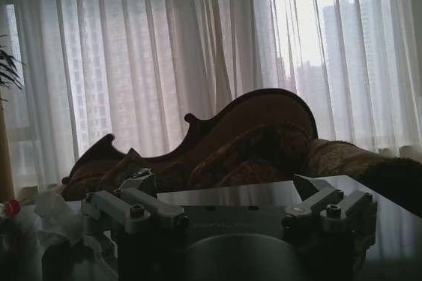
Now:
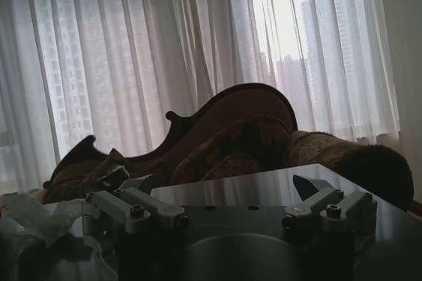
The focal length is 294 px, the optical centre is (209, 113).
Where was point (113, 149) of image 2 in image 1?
[131, 149]
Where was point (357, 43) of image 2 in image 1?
[382, 51]
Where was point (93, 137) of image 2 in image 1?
[112, 136]
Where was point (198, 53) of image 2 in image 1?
[218, 56]
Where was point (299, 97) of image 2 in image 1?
[319, 105]
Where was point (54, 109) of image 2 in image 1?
[75, 107]
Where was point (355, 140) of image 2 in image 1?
[377, 151]
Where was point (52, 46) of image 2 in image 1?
[74, 45]
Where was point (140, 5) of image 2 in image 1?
[163, 7]
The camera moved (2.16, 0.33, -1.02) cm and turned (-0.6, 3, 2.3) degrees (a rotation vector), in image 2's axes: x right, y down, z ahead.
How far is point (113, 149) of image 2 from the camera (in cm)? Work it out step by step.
Same point in image 1: (131, 149)
Lens distortion: small
Corrected for the turn = (131, 149) rotated by (0.6, -3, -2.3) degrees = (116, 150)
Parallax in x = 116 - 113 = 3 px, too small to triangulate
Estimated depth ~ 168.3 cm
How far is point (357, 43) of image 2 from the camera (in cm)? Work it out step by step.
Same point in image 1: (382, 51)
Lens distortion: small
Corrected for the turn = (382, 51) rotated by (0.6, -3, -2.3) degrees = (360, 43)
Parallax in x = 360 - 357 = 3 px, too small to triangulate
Estimated depth ~ 246.7 cm
